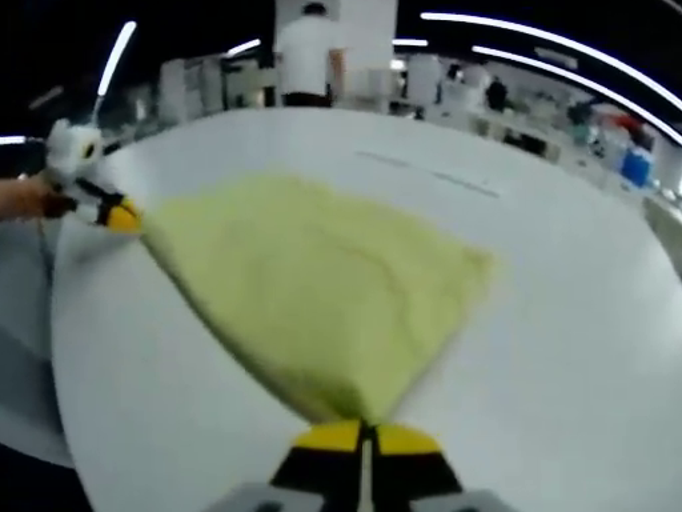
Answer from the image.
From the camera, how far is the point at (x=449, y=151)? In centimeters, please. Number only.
61.7
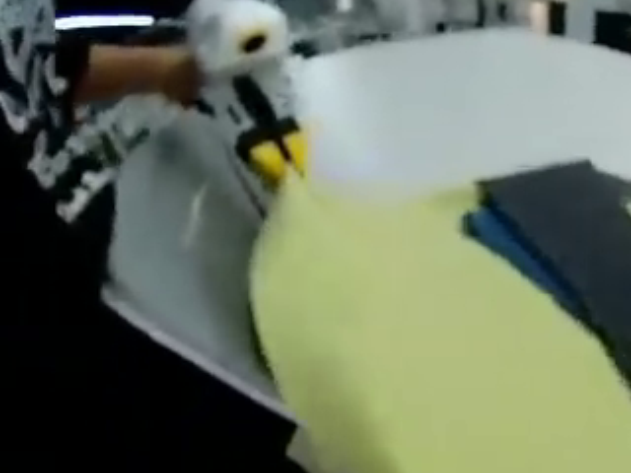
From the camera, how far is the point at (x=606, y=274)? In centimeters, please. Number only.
24.6
